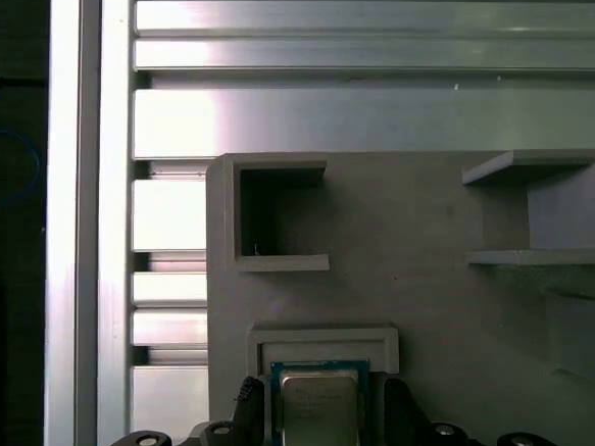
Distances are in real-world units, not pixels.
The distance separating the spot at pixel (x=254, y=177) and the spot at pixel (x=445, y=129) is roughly 0.090 m.
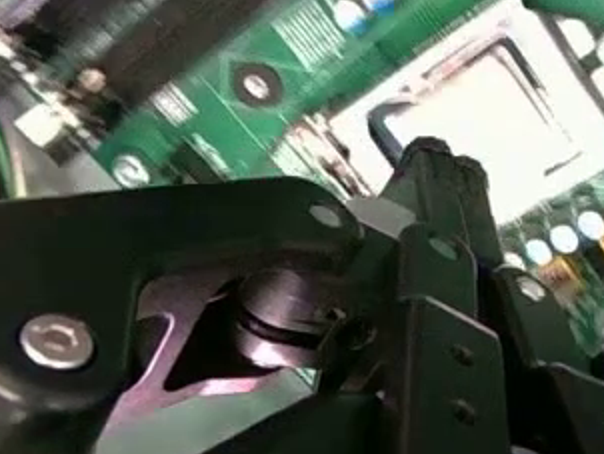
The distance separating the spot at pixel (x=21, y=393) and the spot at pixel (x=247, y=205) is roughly 0.045 m.
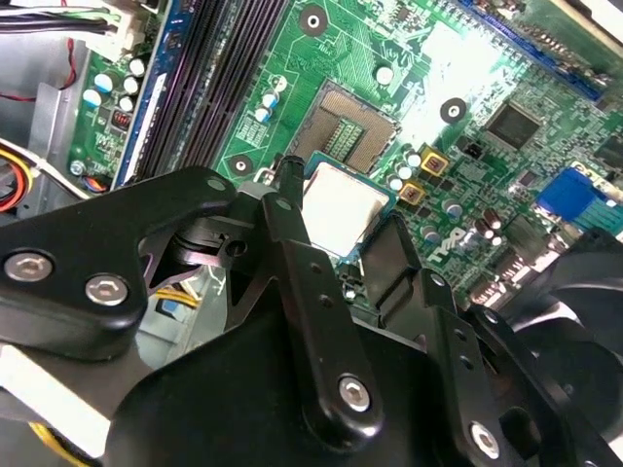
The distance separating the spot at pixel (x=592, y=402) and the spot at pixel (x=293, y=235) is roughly 0.115 m.
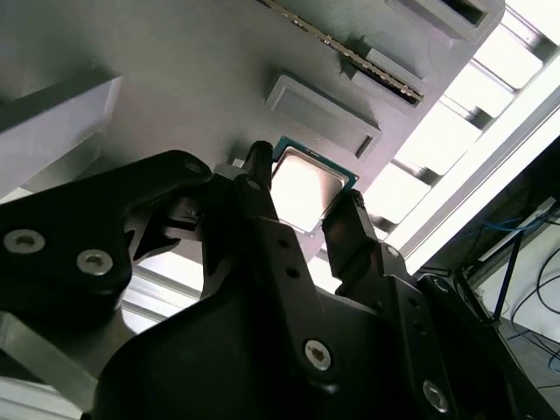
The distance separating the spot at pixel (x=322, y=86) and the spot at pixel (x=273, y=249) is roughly 0.112 m.
